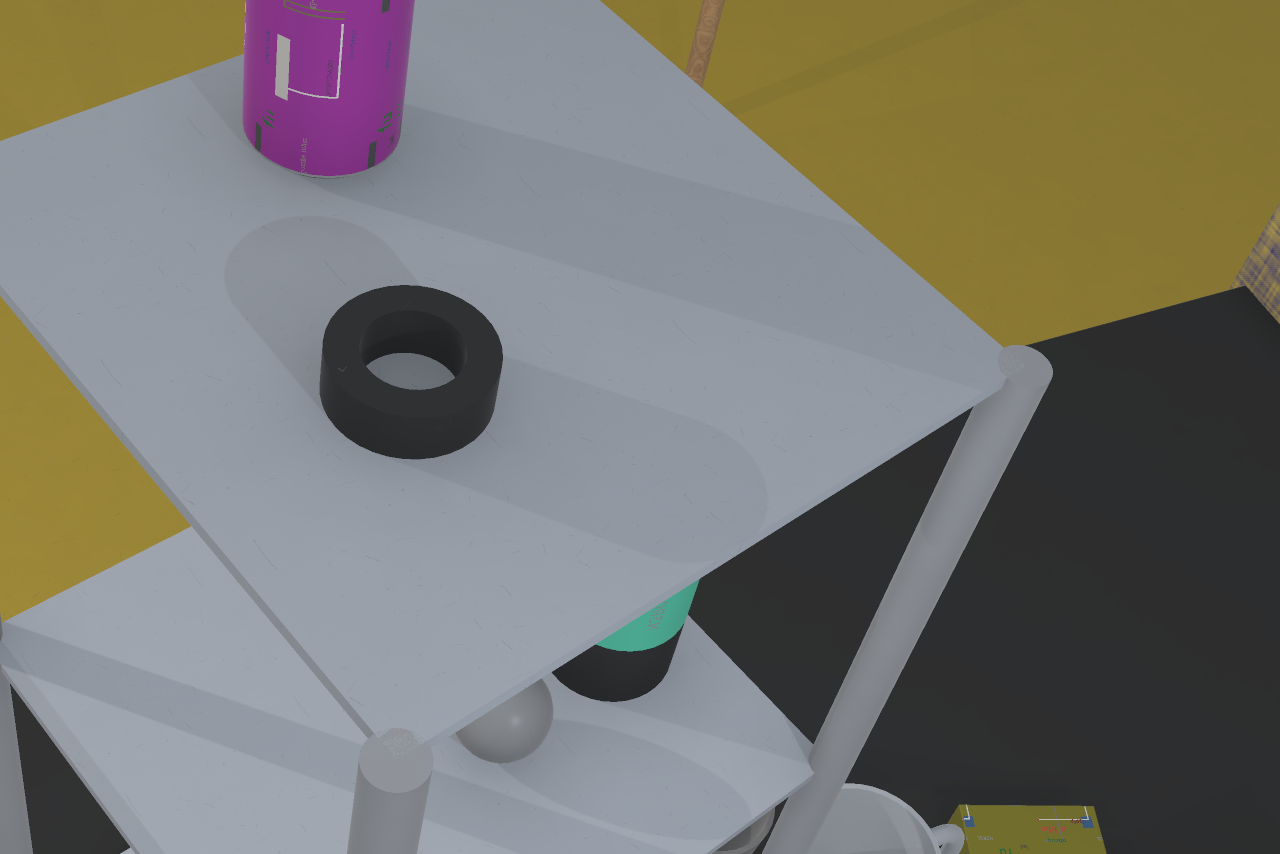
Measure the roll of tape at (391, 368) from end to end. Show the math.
Physical size: about 5.2 cm
Endpoints: (322, 357), (497, 386)
Apparent size = sqrt((497 - 322)^2 + (386 - 357)^2) = 177 px
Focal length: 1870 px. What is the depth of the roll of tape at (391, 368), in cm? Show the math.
Distance = focal length * physical size / apparent size = 1870 * 5.2 / 177 = 54.9 cm
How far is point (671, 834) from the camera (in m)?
0.781
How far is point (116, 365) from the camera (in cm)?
55.6
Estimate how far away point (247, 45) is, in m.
0.597
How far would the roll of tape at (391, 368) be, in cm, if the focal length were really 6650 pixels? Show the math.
Distance = focal length * physical size / apparent size = 6650 * 5.2 / 177 = 195.4 cm
